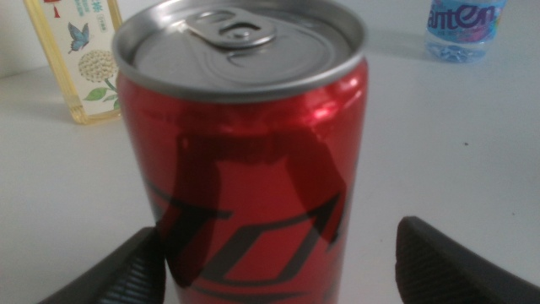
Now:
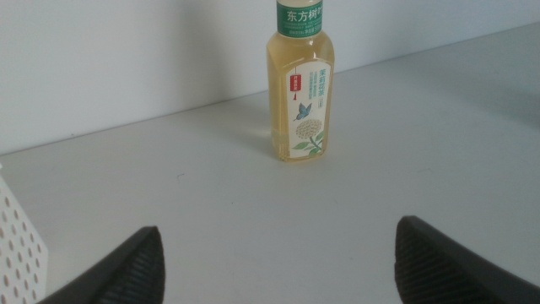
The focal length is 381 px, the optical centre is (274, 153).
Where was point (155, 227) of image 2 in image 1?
on the gripper
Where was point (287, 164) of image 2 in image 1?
[87, 126]
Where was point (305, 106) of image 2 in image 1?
[79, 29]
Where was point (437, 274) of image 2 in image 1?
on the gripper
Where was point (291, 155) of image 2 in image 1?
[87, 112]
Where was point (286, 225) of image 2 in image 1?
[65, 194]
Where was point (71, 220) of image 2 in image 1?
out of view
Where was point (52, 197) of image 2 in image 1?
out of view
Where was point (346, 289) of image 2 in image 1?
hidden
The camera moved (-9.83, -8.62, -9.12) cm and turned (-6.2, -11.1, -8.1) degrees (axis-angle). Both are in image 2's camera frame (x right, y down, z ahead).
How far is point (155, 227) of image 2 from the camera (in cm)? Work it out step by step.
Same point in image 1: it moves with the camera, so can't triangulate
Depth ≈ 11.4 cm
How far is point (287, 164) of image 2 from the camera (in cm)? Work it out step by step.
Same point in image 1: (87, 126)
Lens distortion: small
With the camera's turn undone = (87, 126) rotated by (6.2, 11.1, 8.1) degrees = (177, 68)
Shift in x = 177 - 287 = -110 px
Pixels from centre = 177 - 274 = -97 px
Depth = (focal length · move right - pixels from centre · move ahead) / shift = (381 · (-9.83) - (-97) · (-9.12)) / (-110) = (-3745.23 - 884.64) / (-110) = -4629.87 / (-110) = 42.1 cm
